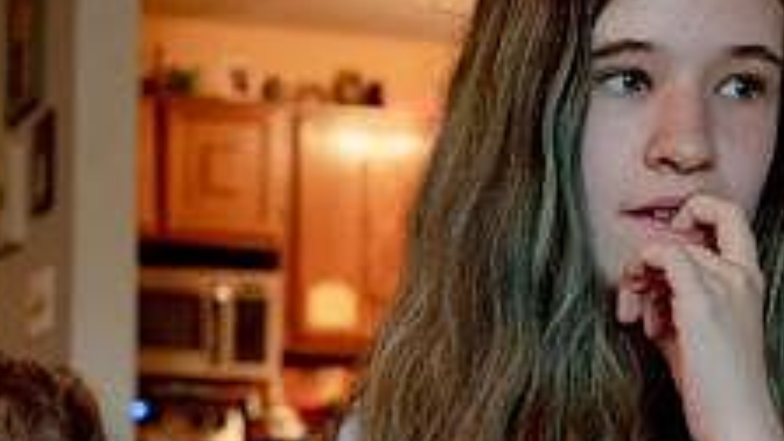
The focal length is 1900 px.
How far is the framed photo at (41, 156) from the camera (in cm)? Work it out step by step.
Endpoints: (45, 109), (42, 217)
True span ~ 23.6 cm
Span in the image = sqrt((45 - 42)**2 + (217 - 109)**2) = 108 px
Depth = focal length * true span / span in the image = 1900 * 23.6 / 108 = 415.2 cm
